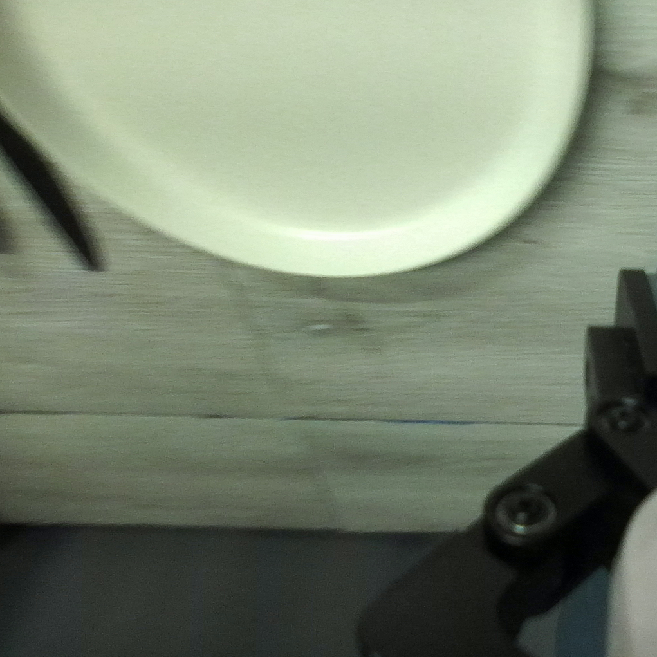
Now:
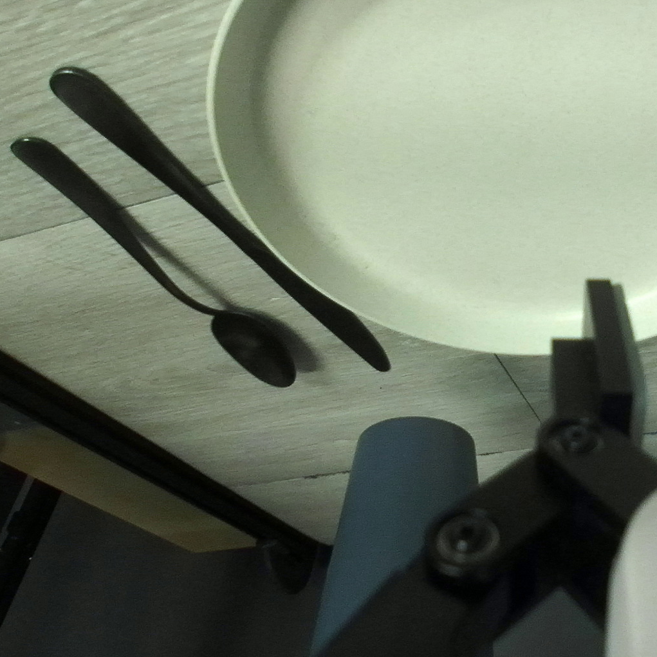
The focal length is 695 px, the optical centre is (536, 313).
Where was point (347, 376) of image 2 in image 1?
[48, 269]
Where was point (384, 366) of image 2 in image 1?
[97, 265]
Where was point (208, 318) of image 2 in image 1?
out of view
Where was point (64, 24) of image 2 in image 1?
out of view
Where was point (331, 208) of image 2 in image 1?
[49, 21]
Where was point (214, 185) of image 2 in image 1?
out of view
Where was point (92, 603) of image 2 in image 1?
out of view
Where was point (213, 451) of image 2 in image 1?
out of view
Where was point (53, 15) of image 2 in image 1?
out of view
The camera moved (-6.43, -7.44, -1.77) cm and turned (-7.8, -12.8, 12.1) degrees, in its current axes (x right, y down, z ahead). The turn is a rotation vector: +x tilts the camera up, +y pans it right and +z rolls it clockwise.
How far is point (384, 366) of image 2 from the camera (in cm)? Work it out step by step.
In image 1: (97, 265)
Lens distortion: small
Corrected for the turn = (97, 265) rotated by (7.8, 12.8, -12.1) degrees = (277, 249)
Parallax in y = 249 - 366 = -117 px
Pixels from centre = 249 - 313 = -64 px
Depth = (focal length * move down - pixels from centre * move ahead) / parallax = (695 * (-7.44) - (-64) * (-1.77)) / (-117) = (-5170.8 - 113.28) / (-117) = -5284.08 / (-117) = 45.2 cm
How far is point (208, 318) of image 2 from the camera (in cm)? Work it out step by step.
In image 1: out of view, so can't triangulate
Estimated depth ≈ 41.7 cm
